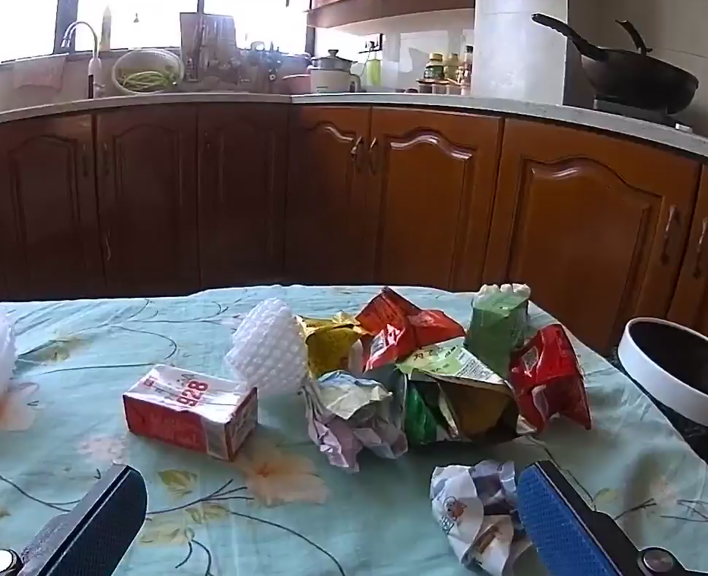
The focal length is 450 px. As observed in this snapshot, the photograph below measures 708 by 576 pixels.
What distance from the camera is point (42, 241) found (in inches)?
46.30

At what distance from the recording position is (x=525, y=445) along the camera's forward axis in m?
0.302

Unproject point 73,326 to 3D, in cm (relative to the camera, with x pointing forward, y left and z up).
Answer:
(40.9, 29.5, -3.4)

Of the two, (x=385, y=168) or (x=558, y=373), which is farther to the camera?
(x=385, y=168)

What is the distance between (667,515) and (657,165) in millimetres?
690

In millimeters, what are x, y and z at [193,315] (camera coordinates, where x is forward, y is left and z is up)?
(462, 172, -28)

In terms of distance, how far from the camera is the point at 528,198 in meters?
0.931

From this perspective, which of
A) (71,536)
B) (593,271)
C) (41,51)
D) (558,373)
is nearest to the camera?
(71,536)

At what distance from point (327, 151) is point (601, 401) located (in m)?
1.263

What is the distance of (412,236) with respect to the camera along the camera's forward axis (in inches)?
48.54

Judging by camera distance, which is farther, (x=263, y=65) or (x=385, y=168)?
(x=263, y=65)

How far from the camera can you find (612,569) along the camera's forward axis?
61 millimetres

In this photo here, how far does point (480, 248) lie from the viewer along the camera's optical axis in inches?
41.65

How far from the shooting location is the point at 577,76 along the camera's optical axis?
1070 millimetres

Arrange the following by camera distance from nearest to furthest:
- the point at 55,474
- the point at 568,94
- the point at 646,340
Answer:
the point at 55,474 < the point at 646,340 < the point at 568,94

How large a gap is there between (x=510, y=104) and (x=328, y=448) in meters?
0.896

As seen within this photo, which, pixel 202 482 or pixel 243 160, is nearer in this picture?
pixel 202 482

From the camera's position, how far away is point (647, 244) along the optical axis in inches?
28.71

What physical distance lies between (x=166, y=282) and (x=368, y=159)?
811 mm

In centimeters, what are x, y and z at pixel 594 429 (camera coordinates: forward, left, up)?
(32.2, -20.1, -11.1)

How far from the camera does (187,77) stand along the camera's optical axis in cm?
163.6

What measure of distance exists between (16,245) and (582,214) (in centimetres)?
154.0

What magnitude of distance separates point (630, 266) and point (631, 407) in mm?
525
